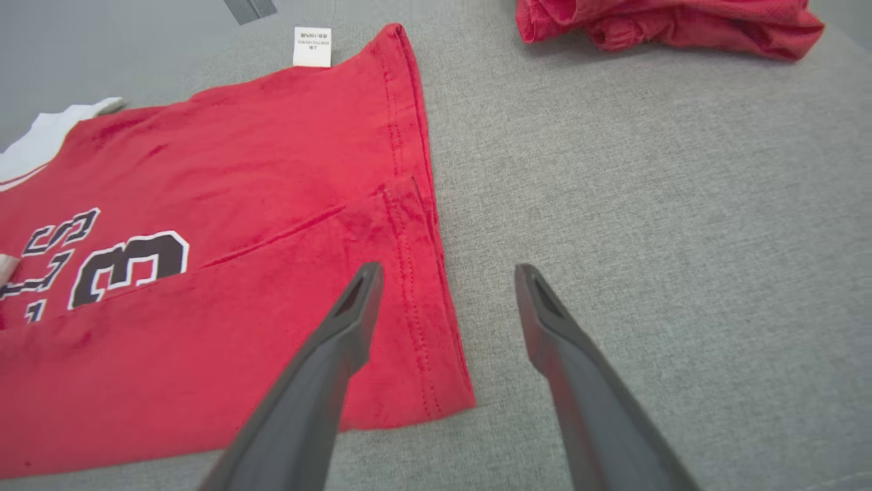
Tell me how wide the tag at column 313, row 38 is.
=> 2.5cm
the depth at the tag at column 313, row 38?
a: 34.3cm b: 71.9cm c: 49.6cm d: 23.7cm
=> d: 23.7cm
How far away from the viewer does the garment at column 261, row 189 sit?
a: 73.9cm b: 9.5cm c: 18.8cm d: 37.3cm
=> c: 18.8cm
